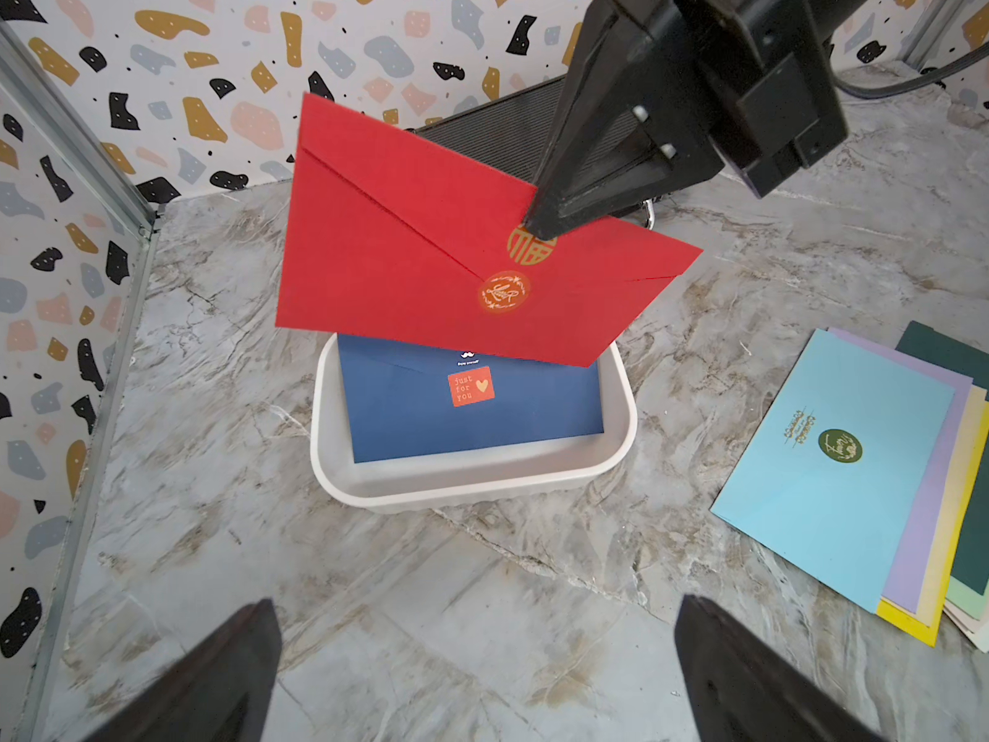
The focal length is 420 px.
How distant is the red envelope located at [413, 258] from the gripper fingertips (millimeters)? Around 153 millimeters.
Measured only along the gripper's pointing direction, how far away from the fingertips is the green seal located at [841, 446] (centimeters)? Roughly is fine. Around 23 centimeters.
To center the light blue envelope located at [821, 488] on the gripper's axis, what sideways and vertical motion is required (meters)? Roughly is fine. 0.28 meters right, 0.13 meters down.
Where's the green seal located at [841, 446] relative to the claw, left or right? Right.
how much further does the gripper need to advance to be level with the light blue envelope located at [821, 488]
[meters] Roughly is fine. Around 0.20 meters.
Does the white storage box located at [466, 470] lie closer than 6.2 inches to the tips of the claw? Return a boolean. False
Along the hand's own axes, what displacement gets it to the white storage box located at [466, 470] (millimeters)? 9 millimeters left, 134 millimeters down, 227 millimeters forward.
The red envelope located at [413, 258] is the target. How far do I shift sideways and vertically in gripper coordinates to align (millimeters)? 31 millimeters left, 49 millimeters up.
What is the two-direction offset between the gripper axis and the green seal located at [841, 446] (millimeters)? 309 millimeters right, 113 millimeters down.
